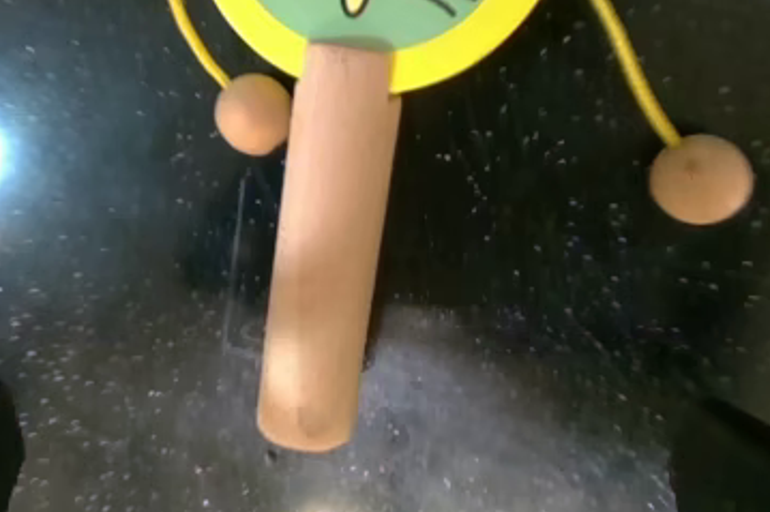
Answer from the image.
To line the hand up with the rattle drum located at (363, 26), how far left or right, and how far up or down? (in m) Return JSON. Use signs: + is left and up.
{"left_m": -0.001, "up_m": 0.050}
For this image, determine the depth of the rattle drum located at (363, 26). (in m) Return JSON.
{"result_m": 0.084}
